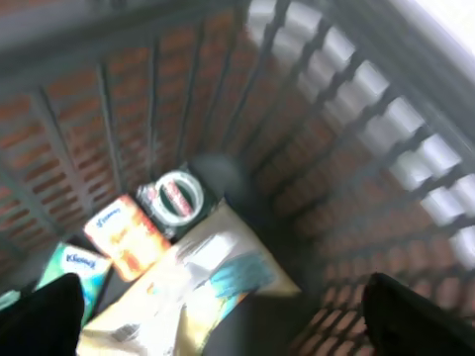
Input: In this wrist-cam shot, is the pale pouch at (210, 272) right of the fingers?
(A) Yes
(B) No
Output: B
Input: Would the gripper have to move left or right to meet the round tin at (176, 194)?
(A) right
(B) left
Output: B
Input: What is the separation between the fingertips and the orange tissue pack at (128, 235)?
(A) 155 millimeters
(B) 255 millimeters
Output: B
Input: Would the round tin at (176, 194) remain out ahead of the end effector after it moves 100 millimeters forward?
(A) No
(B) Yes
Output: B
Input: If we only count the gripper's forward direction, how far is the pale pouch at (210, 272) from the fingertips?
(A) 194 millimeters
(B) 52 millimeters
(C) 100 millimeters
(D) 375 millimeters
Output: A
